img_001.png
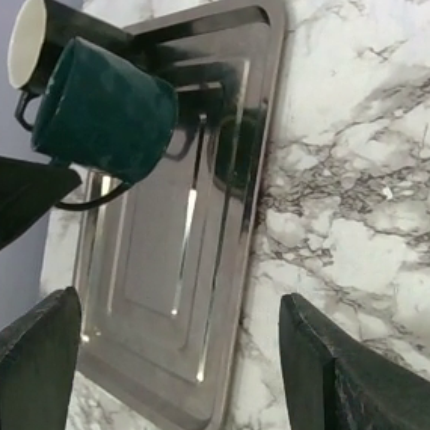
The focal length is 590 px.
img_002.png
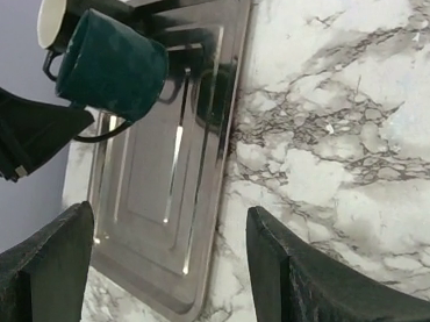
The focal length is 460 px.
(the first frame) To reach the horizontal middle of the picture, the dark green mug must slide right.
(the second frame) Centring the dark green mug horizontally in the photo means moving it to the right.
